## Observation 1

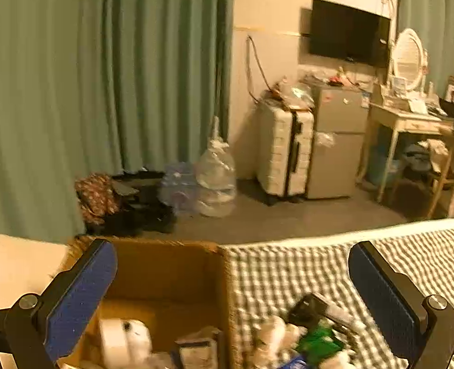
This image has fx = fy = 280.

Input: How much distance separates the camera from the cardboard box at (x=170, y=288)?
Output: Approximately 0.427 m.
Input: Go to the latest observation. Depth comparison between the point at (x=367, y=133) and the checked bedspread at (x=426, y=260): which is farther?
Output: My answer is the point at (x=367, y=133).
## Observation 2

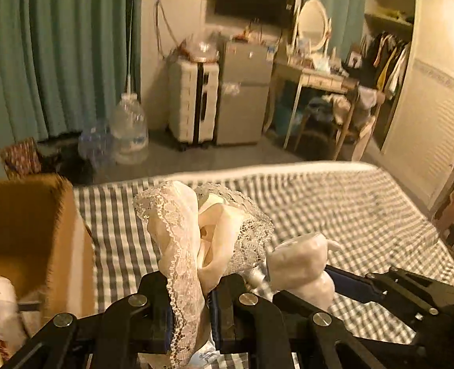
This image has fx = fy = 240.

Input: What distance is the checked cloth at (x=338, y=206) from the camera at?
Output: 0.493 m or so.
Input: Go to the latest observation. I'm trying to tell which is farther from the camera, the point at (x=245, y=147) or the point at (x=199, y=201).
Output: Farther: the point at (x=245, y=147)
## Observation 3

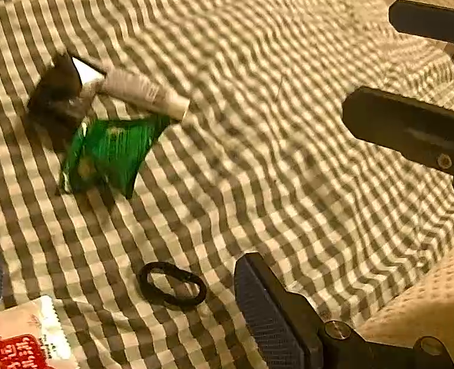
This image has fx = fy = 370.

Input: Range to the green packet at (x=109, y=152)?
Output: 0.246 m or so.
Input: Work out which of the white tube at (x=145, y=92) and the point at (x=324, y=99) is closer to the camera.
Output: That would be the white tube at (x=145, y=92).
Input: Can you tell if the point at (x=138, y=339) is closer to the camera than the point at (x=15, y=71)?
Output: Yes
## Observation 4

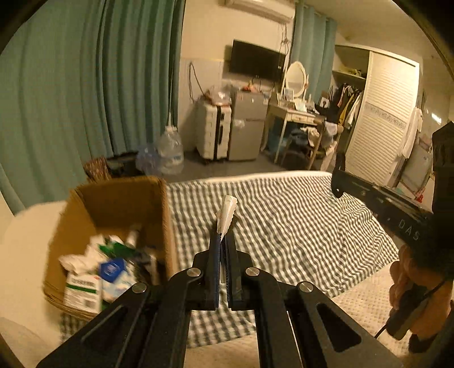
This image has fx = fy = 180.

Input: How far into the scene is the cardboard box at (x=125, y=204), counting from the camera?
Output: About 0.370 m from the camera.
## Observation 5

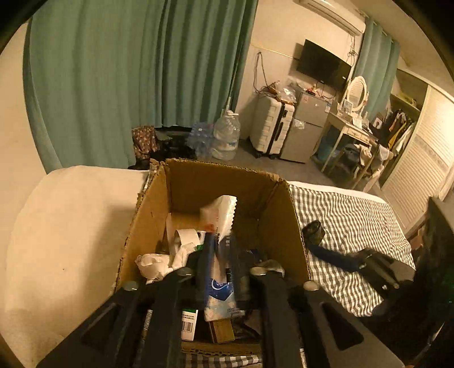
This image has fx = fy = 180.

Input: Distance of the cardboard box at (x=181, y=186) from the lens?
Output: Maybe 0.319 m.
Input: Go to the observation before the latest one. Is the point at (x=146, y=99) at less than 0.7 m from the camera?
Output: No
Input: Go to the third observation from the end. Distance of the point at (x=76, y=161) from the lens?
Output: I'd say 0.255 m.
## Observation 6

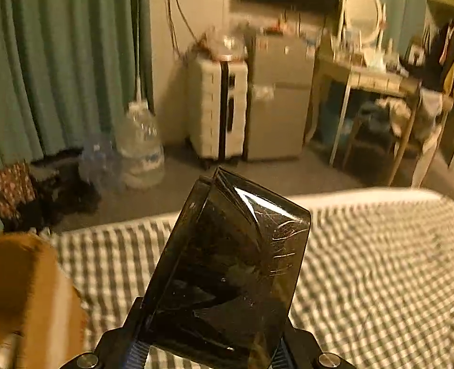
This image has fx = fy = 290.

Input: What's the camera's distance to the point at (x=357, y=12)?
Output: Approximately 1.714 m.
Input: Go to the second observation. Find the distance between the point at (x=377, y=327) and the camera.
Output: 0.286 m, roughly.
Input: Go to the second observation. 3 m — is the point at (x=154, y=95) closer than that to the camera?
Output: Yes
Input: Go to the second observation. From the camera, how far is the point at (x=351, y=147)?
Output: About 1.726 m from the camera.
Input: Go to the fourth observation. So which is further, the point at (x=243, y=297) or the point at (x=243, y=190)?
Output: The point at (x=243, y=190), I'd say.
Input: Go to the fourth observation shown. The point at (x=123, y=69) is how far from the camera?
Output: 1.288 m.
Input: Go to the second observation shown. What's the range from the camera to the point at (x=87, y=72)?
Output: Close to 1.500 m.
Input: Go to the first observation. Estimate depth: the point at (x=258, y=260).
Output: The camera is 0.536 m from the point at (x=258, y=260).
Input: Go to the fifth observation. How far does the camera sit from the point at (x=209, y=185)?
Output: 0.317 m or so.
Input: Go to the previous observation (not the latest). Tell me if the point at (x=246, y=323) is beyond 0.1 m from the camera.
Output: Yes
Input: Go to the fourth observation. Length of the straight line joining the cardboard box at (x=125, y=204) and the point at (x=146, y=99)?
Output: ~1.750 m
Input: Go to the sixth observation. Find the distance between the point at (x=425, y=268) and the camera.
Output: Looks like 0.409 m.
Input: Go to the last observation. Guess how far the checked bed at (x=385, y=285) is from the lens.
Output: Estimated at 0.381 m.
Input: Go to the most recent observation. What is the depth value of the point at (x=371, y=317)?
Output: Approximately 0.338 m.
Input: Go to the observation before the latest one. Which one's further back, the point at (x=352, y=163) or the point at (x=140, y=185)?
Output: the point at (x=352, y=163)
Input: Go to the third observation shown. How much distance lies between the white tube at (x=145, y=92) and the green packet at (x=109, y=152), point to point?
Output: Roughly 0.087 m.
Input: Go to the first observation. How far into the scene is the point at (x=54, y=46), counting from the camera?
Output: Approximately 1.039 m.
